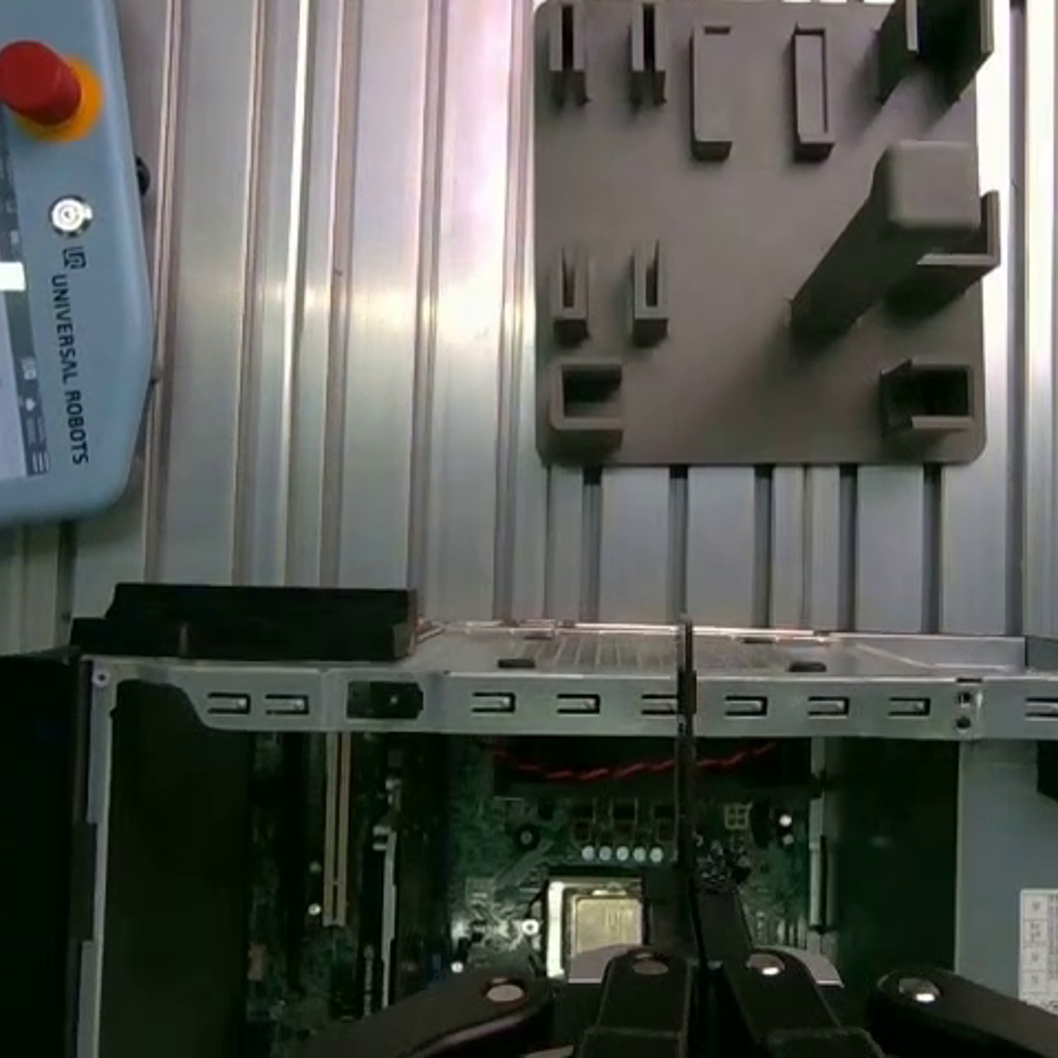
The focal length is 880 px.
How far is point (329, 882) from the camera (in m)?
0.36
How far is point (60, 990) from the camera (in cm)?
22.4
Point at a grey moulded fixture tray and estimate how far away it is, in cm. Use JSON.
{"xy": [770, 236], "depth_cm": 40.0}
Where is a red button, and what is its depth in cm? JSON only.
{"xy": [34, 82], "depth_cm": 34.0}
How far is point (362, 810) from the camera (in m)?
0.37
